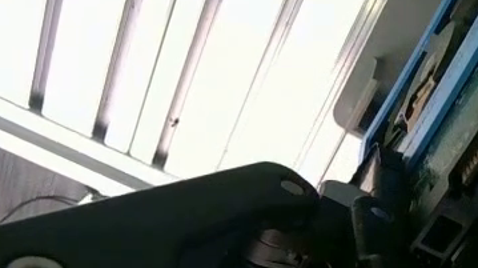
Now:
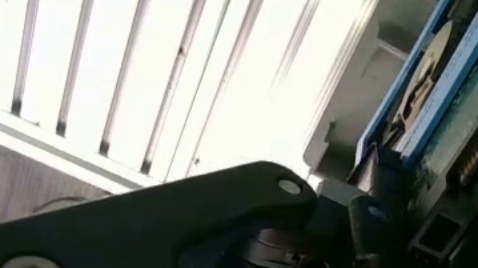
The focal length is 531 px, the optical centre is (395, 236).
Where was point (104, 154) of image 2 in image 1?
[38, 111]
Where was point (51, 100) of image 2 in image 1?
out of view
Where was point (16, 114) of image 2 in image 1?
out of view
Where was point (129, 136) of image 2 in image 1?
[74, 83]
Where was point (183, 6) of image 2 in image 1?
out of view
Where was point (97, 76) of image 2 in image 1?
out of view
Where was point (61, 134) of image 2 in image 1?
out of view
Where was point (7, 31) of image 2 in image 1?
out of view
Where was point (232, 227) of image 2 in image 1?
on the gripper
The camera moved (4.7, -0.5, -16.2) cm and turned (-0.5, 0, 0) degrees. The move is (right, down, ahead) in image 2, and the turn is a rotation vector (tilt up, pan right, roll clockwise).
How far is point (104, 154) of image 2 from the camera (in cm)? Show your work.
In image 1: (38, 111)
Lens distortion: too large to triangulate
Depth ≈ 49.5 cm
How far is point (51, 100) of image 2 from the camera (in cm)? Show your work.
In image 1: out of view, so can't triangulate
Depth ≈ 46.7 cm
